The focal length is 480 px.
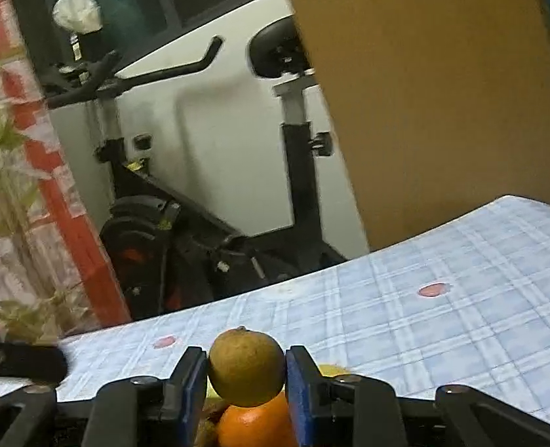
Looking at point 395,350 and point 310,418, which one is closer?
point 310,418

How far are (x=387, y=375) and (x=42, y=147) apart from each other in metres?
1.167

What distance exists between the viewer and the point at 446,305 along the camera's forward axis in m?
0.367

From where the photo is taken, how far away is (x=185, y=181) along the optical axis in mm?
1577

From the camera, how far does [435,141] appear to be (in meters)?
0.590

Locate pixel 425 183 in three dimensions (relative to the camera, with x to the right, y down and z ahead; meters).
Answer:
(0.194, -0.051, 0.613)

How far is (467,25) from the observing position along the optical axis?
20.36 inches

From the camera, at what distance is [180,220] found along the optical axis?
127.9 centimetres

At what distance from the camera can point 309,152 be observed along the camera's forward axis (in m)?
1.037

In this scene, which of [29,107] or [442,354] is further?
[29,107]

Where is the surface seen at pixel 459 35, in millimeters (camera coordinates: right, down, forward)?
(223, -223, 526)

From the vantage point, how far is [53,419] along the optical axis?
7.8 cm

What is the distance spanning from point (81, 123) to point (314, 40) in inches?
49.07

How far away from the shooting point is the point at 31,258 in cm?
113.2

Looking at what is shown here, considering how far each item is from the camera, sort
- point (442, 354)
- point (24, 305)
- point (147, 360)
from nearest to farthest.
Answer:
point (442, 354)
point (147, 360)
point (24, 305)

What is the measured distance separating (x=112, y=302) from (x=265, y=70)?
785 millimetres

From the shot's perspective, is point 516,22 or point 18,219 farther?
point 18,219

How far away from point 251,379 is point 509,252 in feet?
1.190

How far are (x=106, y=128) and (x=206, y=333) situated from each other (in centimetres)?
100.3

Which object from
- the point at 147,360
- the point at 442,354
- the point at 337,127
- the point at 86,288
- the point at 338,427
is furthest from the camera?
the point at 86,288

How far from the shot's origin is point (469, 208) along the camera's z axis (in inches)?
23.65

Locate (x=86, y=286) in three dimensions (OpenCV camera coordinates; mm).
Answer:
(-507, 171, 1256)

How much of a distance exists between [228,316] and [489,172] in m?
0.360
